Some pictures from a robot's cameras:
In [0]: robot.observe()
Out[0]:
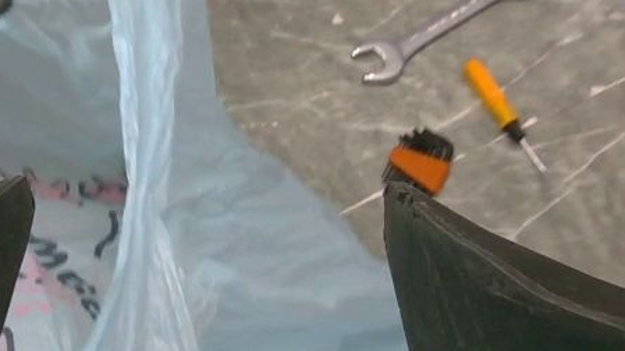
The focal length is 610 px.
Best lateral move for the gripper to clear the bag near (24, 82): right.
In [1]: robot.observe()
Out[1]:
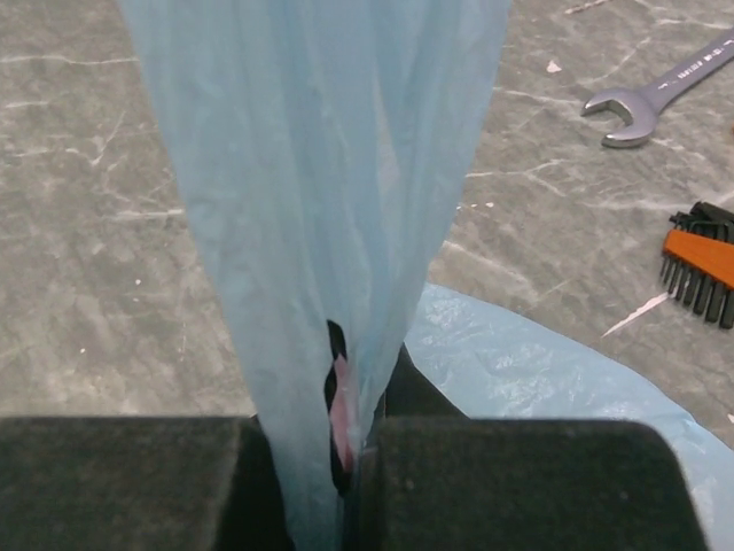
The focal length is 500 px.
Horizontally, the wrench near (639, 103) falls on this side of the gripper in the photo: right
